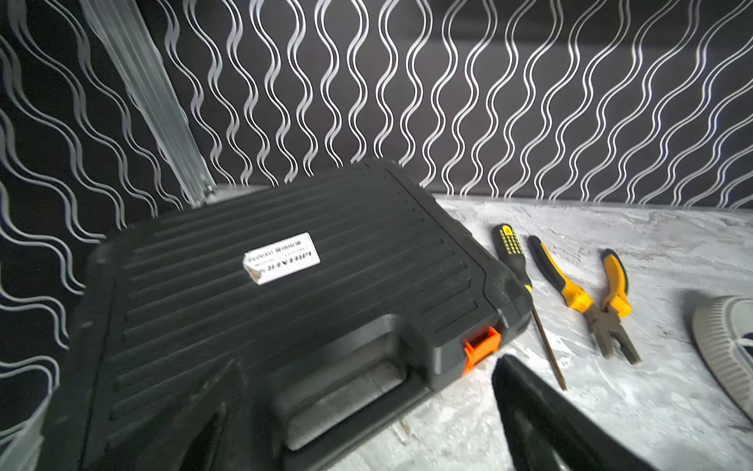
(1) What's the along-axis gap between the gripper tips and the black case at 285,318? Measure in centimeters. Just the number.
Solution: 9.3
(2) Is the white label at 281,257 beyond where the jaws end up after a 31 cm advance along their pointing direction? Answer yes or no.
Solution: no
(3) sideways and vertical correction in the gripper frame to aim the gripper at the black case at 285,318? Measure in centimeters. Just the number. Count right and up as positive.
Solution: -6.8, -7.1
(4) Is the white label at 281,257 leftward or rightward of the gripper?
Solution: left
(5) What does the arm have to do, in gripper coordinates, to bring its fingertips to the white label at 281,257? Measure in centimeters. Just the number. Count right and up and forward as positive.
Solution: -8.5, -5.3, 14.8
